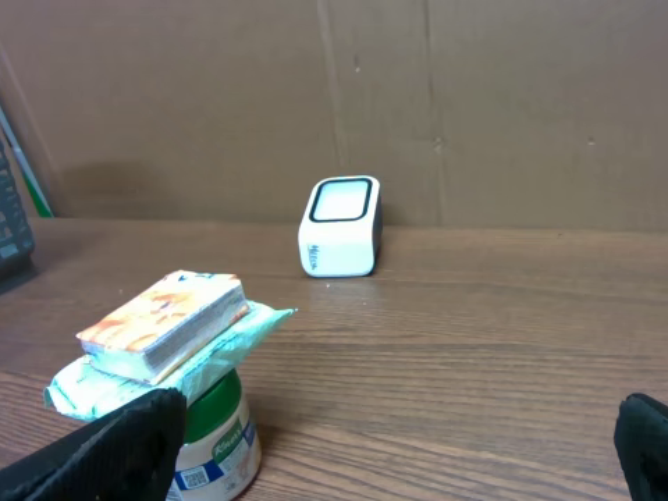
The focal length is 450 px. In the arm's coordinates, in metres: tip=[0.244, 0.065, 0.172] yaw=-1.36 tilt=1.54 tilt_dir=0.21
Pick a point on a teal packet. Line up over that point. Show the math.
Teal packet: pixel (86, 394)
Spot straight below the gripper: below the image
Error right in the image ≈ -0.171 m
Error up in the image ≈ 0.104 m
Image right, in the arm's axes = (cos(yaw), sin(yaw)) = (cos(-1.36), sin(-1.36)) = (0.209, -0.978)
Image up, in the arm's axes = (-sin(yaw), cos(yaw)) = (0.978, 0.209)
Move = error right × image right + error up × image up = -0.171 × (0.209, -0.978) + 0.104 × (0.978, 0.209) = (0.066, 0.189) m
New position = tip + move = (0.244, 0.065) + (0.066, 0.189) = (0.310, 0.254) m
Distance to move = √(0.066² + 0.189²) = 0.200 m
Lined up to begin with (within 0.02 m)? 0.200 ≥ 0.02, so no
